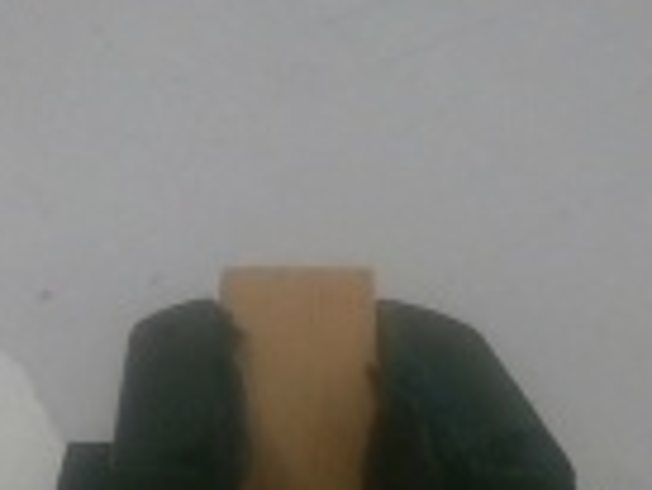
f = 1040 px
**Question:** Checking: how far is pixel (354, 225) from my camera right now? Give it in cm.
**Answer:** 32.9

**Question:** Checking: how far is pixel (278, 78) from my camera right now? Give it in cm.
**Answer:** 37.3

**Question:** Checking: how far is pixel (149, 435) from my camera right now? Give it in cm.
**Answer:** 8.1

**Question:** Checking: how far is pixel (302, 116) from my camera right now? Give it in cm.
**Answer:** 36.1

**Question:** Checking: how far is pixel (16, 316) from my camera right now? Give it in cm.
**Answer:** 27.8

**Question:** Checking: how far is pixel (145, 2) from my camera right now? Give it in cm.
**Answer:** 39.3

